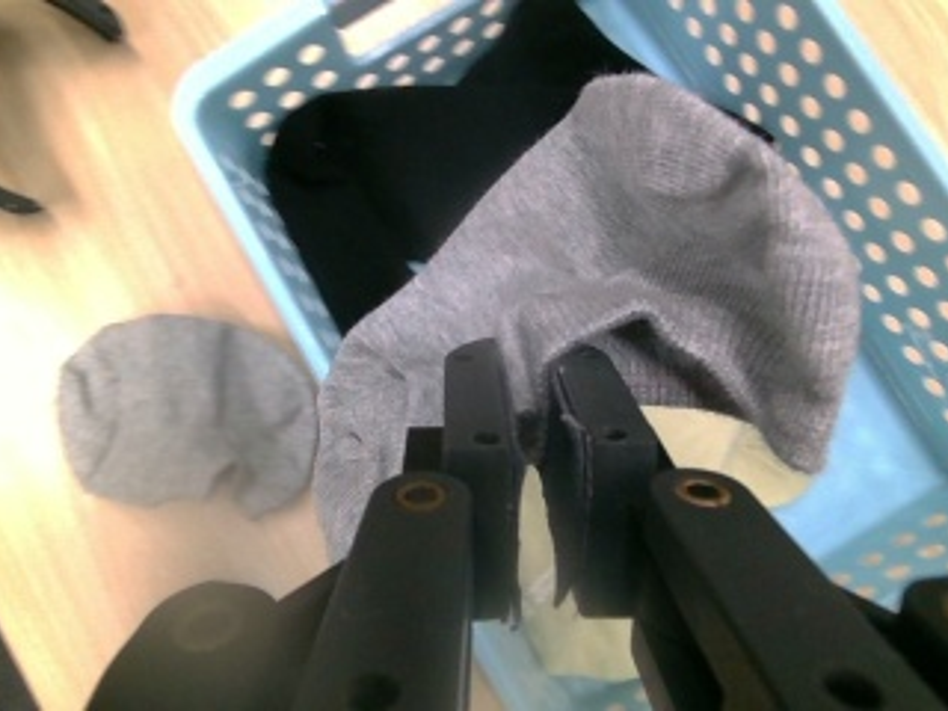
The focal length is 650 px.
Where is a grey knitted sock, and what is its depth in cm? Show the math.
Location: (188, 407)
Edge pixels: (180, 498), (196, 318)
Size in pixels = √((196 - 180)² + (498 - 318)²) = 181 px
Physical size ≈ 8.4 cm
Depth = focal length × physical size / size in pixels = 650 × 8.4 / 181 = 30.2 cm
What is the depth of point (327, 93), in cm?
25.6
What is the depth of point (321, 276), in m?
0.25
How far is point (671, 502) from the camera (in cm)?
6.9
